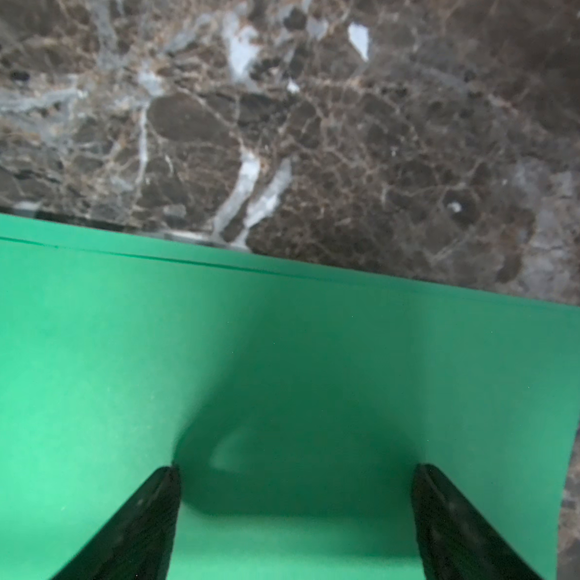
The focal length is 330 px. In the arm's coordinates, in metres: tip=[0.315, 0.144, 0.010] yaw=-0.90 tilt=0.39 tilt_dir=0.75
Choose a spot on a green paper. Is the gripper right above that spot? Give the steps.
Green paper: at (42, 358)
Going straight down, the gripper lands at: (292, 477)
Offset right in the image: about -0.072 m
Offset up in the image: about 0.033 m
Image right, in the arm's axes = (cos(yaw), sin(yaw)) = (cos(-0.90), sin(-0.90)) = (0.622, -0.783)
Image up, in the arm's axes = (-sin(yaw), cos(yaw)) = (0.783, 0.622)
Move = offset right * image right + offset up * image up = -0.072 * (0.622, -0.783) + 0.033 * (0.783, 0.622) = (-0.019, 0.077) m
Target = tip + move = (0.315, 0.144) + (-0.019, 0.077) = (0.296, 0.221) m
Distance to move = sqrt((-0.019)^2 + 0.077^2) = 0.079 m
Lined up (within 0.02 m)? 0.079 >= 0.02, so no
